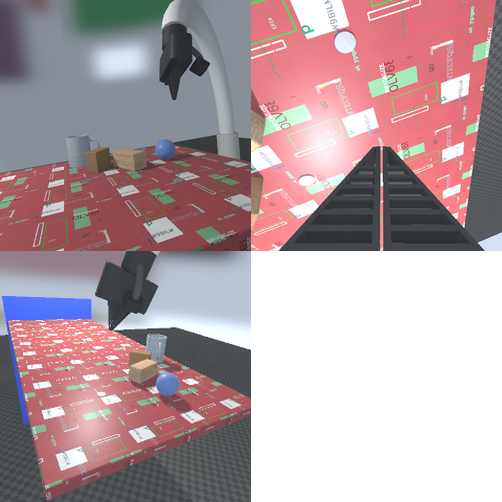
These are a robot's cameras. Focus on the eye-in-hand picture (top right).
Let me know the depth of the surface at (444, 109). Report lengths in inches. -> 13.9 in
Now determine: the coin @ (345, 42) or the surface at (346, 108), which is farther from the camera? -> the surface at (346, 108)
Which sits closer to the camera, the surface at (420, 205) or the surface at (333, 55), in this frame? -> the surface at (420, 205)
Give the depth of the surface at (299, 38) relative to the camera. Report lengths in inches. -> 9.0 in
